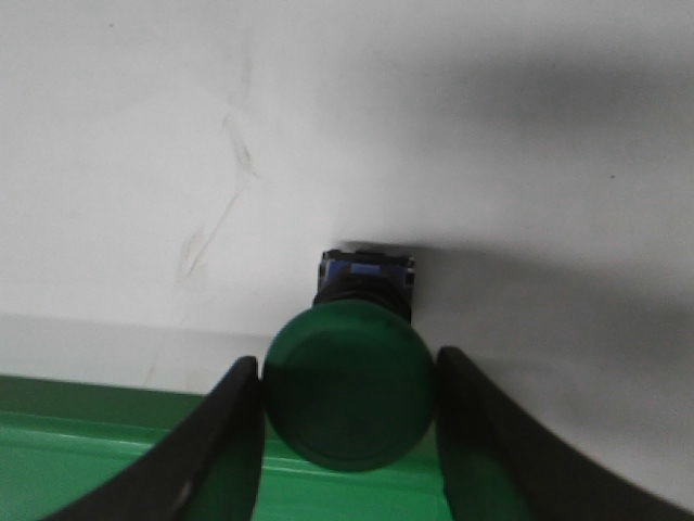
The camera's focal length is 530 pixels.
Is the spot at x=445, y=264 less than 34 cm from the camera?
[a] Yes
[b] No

[a]

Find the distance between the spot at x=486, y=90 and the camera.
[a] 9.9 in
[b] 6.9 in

[b]

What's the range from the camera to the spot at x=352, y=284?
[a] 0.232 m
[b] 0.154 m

[b]

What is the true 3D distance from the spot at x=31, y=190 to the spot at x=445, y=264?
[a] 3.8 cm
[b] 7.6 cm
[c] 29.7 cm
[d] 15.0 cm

[d]

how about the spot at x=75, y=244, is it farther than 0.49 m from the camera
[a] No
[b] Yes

[a]

